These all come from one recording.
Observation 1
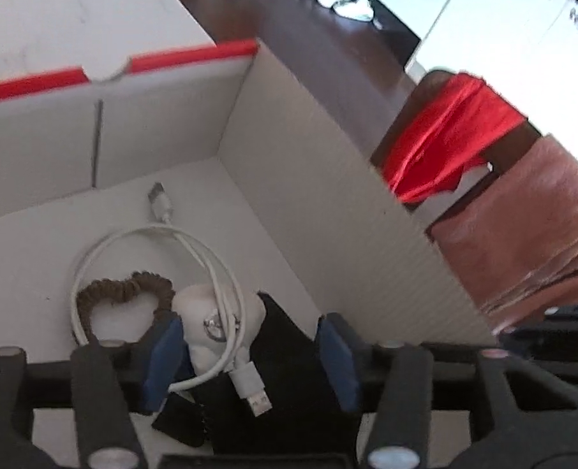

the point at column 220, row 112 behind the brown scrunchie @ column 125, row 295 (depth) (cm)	5.0
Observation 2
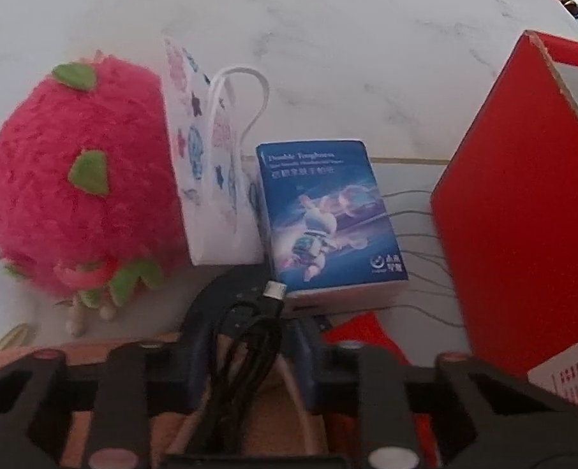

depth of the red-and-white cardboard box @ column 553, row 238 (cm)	13.5
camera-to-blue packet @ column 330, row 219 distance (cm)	18.8
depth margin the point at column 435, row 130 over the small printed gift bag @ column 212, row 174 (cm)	11.3
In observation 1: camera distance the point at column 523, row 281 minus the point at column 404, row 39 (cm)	-147.2
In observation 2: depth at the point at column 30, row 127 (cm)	13.9
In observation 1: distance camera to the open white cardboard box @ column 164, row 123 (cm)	28.6
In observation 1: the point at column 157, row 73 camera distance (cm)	24.6
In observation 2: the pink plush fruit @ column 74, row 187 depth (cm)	13.6
